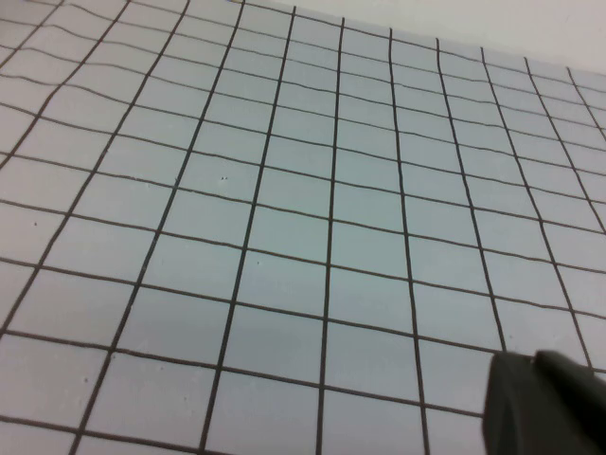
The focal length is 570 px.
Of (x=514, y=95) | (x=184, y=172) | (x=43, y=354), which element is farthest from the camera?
(x=514, y=95)

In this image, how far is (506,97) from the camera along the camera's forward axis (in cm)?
54.5

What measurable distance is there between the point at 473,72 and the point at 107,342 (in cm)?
44.8

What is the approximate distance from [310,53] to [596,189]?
0.881 ft

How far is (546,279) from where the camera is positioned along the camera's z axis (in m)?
0.375

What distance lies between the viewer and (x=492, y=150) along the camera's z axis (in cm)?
47.3

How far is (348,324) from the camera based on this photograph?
31.3 cm

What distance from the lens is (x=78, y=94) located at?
40.5 centimetres

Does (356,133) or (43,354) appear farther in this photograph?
(356,133)

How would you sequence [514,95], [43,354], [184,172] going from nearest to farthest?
[43,354] → [184,172] → [514,95]

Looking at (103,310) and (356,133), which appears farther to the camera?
(356,133)

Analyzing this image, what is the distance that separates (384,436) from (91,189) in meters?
0.216

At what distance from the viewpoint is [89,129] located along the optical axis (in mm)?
380

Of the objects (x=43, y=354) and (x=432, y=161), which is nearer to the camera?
(x=43, y=354)

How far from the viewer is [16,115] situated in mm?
374

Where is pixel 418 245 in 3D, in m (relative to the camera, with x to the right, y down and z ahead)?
(0.075, 0.004, 0.371)

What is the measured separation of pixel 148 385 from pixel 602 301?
0.936 feet

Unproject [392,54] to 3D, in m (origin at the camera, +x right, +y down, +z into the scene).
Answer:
(0.088, -0.179, 0.558)

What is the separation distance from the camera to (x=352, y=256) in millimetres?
350

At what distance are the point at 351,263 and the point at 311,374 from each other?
85 millimetres

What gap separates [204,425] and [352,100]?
1.031 feet

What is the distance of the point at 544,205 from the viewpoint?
1.424ft

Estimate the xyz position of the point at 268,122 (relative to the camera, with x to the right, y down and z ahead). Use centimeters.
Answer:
(-2.5, -8.8, 43.2)
